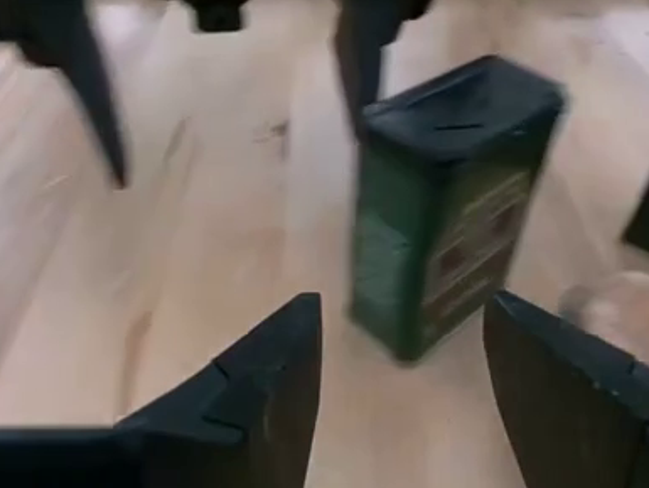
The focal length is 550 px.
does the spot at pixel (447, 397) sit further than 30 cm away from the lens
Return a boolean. false
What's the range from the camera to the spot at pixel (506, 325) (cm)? ~9.2 cm
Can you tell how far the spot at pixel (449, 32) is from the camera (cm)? ~35.6 cm
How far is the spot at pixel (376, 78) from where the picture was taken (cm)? ~18.4 cm
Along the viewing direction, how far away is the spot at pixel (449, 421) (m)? ~0.165 m
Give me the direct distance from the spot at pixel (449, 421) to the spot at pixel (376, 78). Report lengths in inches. ~4.4 in
